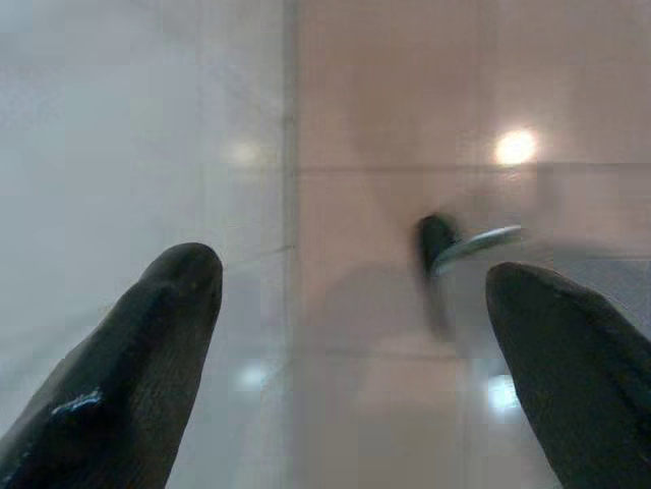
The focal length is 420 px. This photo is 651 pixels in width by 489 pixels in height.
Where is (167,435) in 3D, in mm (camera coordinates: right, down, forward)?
(-28, 33, 71)

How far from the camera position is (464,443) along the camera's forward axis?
0.674m

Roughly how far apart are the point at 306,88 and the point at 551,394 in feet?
2.099

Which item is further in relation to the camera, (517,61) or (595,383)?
(517,61)

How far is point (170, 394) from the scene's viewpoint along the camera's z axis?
7.1 centimetres

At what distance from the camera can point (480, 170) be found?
0.614 meters

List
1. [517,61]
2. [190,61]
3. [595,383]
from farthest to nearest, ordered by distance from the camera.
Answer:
[517,61] → [190,61] → [595,383]

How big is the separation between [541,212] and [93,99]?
22.69 inches

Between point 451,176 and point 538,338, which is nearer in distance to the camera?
point 538,338

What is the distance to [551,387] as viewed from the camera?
7.6 centimetres

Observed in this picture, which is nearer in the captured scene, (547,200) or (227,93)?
(227,93)

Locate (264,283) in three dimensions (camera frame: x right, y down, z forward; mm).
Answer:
(-89, 57, 577)

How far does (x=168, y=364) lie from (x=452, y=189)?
0.604m

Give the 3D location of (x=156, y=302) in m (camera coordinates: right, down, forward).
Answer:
(-0.030, 0.010, 0.072)

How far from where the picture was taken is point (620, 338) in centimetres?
6.5

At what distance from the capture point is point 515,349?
9.0 cm

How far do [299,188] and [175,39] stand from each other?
356mm

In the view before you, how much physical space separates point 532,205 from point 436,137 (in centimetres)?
17.2

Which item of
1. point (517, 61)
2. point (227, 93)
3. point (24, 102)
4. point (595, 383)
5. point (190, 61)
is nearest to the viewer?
point (595, 383)

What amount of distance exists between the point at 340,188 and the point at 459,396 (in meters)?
0.386

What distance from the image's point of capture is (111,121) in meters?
0.273

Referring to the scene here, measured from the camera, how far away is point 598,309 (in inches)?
2.83

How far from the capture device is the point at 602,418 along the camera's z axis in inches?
2.50
